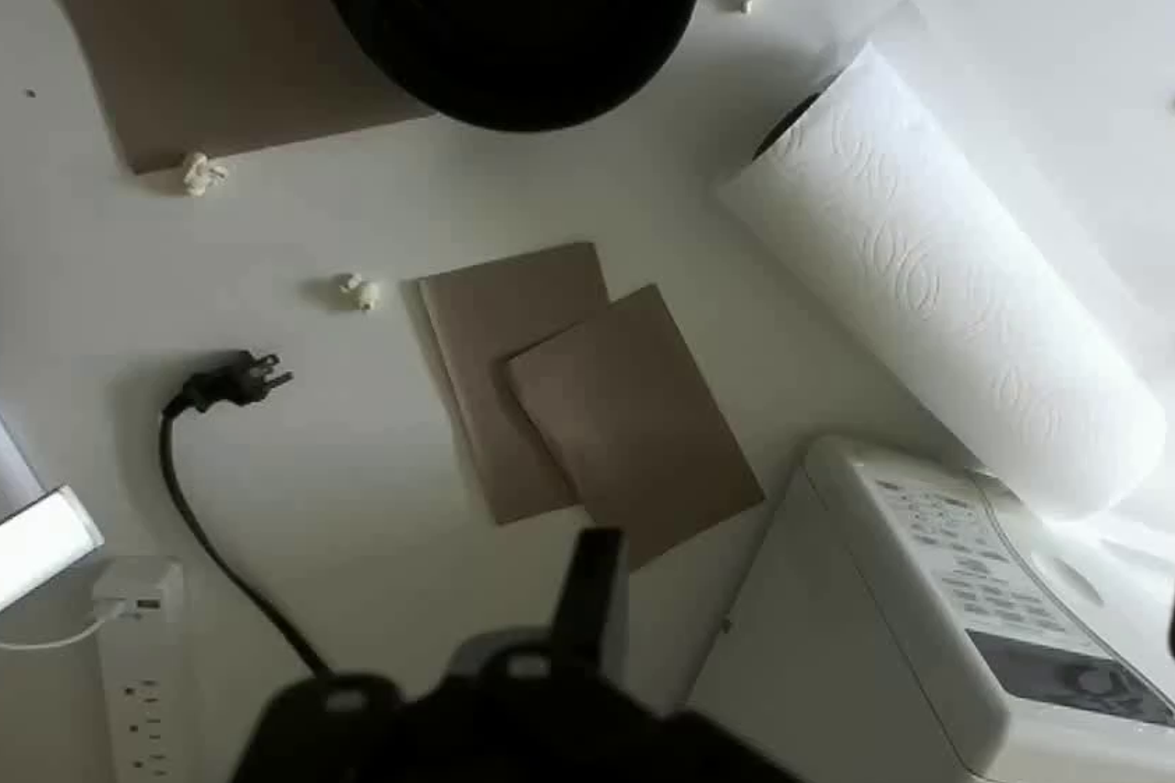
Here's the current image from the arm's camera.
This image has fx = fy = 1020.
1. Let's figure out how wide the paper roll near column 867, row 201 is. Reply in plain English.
Just about 9.9 centimeters.
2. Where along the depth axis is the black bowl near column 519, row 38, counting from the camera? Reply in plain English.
That's 53.7 centimeters.
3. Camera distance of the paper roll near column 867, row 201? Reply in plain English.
It's roughly 51.5 centimeters from the lens.
